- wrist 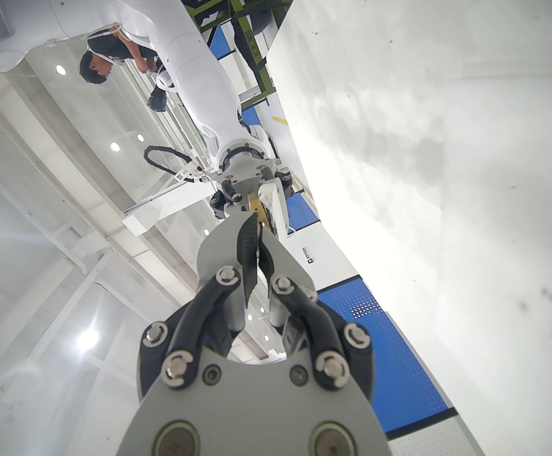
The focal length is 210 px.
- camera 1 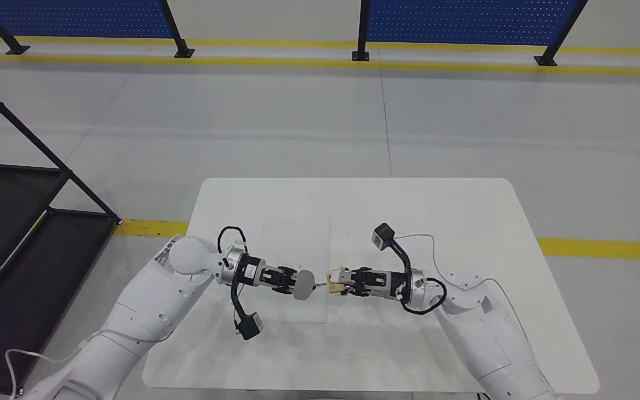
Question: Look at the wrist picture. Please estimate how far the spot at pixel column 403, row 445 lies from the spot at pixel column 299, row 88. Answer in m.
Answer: Roughly 2.27 metres.

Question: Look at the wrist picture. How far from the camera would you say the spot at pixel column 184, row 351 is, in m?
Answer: Maybe 0.06 metres.

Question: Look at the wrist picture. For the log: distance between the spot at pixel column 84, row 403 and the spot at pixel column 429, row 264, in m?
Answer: Straight line: 3.86 metres.

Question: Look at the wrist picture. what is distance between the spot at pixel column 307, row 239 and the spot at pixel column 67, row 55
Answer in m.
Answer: About 5.25 metres, straight-line.

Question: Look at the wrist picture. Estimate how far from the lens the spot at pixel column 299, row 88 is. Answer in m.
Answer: It's 0.41 metres away.

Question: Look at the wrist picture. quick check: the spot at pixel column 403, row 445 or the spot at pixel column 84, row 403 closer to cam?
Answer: The spot at pixel column 403, row 445 is the nearer one.

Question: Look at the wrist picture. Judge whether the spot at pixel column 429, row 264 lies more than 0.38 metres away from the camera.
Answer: no

